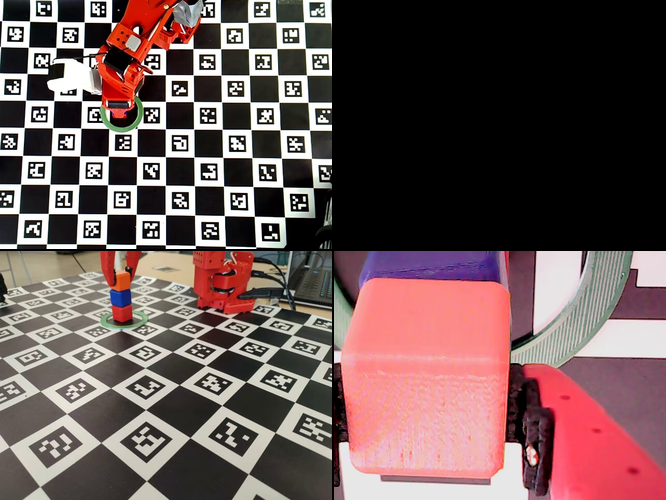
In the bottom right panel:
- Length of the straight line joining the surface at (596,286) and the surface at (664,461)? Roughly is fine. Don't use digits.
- Three inches.
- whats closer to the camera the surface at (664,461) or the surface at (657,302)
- The surface at (657,302).
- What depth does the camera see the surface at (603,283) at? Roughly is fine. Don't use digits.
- Four inches.
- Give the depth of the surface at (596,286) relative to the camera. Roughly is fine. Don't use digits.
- Four inches.
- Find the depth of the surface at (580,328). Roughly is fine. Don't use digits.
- Five inches.
